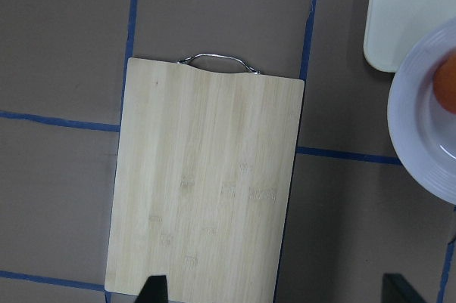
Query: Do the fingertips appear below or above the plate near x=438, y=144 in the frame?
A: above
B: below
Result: B
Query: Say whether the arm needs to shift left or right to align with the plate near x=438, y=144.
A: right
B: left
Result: A
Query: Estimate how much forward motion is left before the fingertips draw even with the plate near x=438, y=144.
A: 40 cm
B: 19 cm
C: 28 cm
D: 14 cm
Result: C
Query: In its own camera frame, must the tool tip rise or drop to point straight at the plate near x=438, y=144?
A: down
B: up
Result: B
